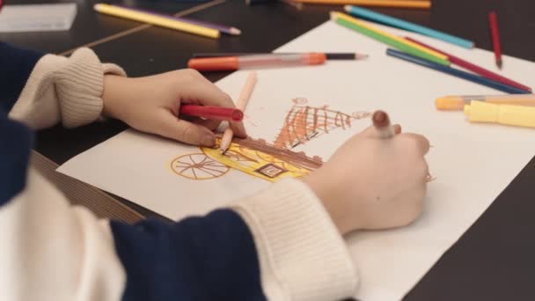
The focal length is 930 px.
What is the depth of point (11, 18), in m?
1.064
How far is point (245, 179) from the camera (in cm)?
77.7
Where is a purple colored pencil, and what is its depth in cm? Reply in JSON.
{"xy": [191, 21], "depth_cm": 104.0}
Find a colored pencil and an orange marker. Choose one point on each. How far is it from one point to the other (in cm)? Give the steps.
Colored pencil: pixel (245, 54), depth ≈ 95.6 cm
Orange marker: pixel (254, 62), depth ≈ 94.0 cm
Offset in the image plane ≈ 1.3 cm
Depth offset = 95.6 − 94.0 = 1.6 cm
Straight-line distance = √(offset in the image plane² + depth offset²) = √(1.3² + 1.6²) = 2.1 cm
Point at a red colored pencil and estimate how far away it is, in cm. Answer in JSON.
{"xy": [475, 68], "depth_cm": 90.4}
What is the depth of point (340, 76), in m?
0.912
